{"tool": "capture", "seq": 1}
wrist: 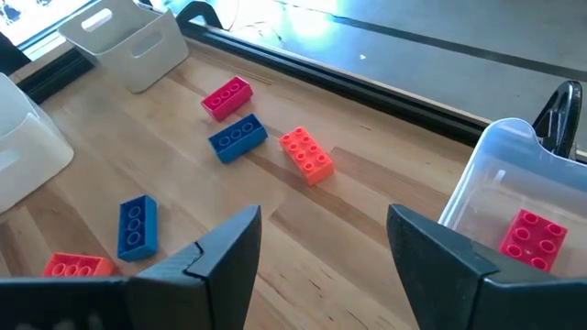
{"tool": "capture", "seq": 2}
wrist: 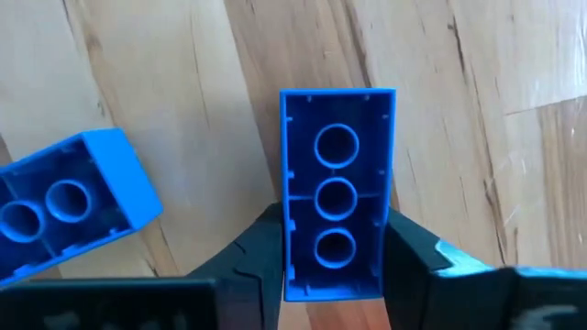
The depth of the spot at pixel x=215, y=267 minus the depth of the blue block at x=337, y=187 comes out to -2.7 centimetres.
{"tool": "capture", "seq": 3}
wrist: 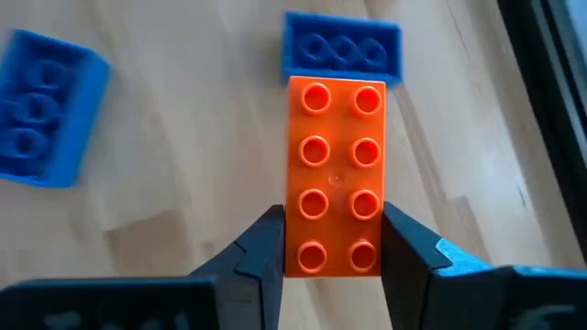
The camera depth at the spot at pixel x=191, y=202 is 16.0 centimetres.
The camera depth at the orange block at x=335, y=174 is 9.2 centimetres.
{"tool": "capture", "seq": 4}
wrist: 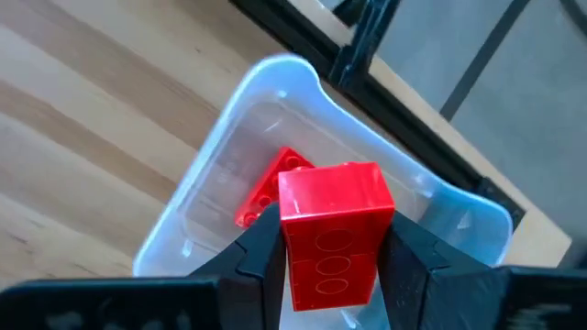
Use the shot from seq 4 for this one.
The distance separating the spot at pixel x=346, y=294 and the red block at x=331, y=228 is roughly 3.8 centimetres.
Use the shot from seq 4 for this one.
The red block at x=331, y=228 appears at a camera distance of 8.3 centimetres.
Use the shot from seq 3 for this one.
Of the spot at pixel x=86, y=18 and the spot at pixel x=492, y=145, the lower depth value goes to the spot at pixel x=86, y=18.
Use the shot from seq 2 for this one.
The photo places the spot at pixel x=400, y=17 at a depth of 10.1 centimetres.
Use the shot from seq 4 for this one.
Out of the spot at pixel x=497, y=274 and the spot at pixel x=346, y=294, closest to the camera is the spot at pixel x=497, y=274.
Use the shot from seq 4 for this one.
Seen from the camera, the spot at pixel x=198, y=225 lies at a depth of 21.9 centimetres.
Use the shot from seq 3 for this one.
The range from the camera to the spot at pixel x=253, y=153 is 16.8 centimetres.
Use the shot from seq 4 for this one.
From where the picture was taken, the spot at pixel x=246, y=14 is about 20.9 centimetres away.
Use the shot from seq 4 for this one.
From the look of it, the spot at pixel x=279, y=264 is 8.1 centimetres from the camera.
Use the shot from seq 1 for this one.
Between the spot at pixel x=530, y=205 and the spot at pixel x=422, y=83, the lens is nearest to the spot at pixel x=530, y=205.
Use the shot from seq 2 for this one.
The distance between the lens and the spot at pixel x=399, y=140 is 10.8 centimetres.
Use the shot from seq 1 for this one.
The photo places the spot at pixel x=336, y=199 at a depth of 30.7 centimetres.
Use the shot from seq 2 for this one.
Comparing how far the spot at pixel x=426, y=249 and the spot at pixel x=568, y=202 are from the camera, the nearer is the spot at pixel x=426, y=249.
